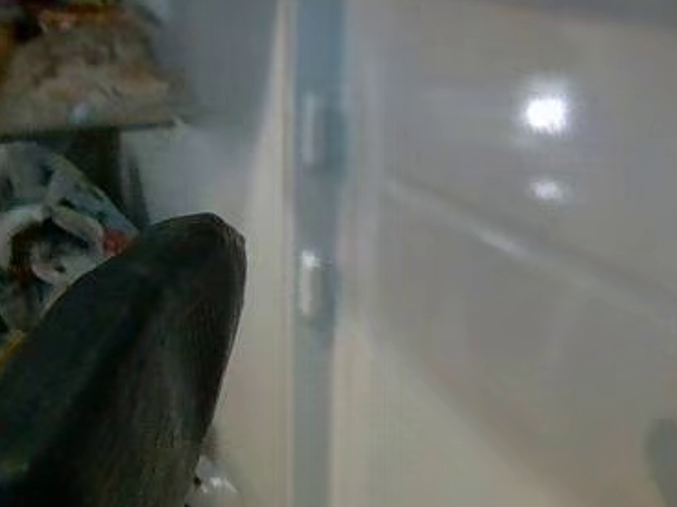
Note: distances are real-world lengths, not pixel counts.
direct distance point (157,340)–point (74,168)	58.5 cm
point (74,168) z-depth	61.9 cm
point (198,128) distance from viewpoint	51.5 cm
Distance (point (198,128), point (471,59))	27.9 cm
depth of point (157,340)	7.2 cm
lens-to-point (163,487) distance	7.8 cm
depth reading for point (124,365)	6.6 cm
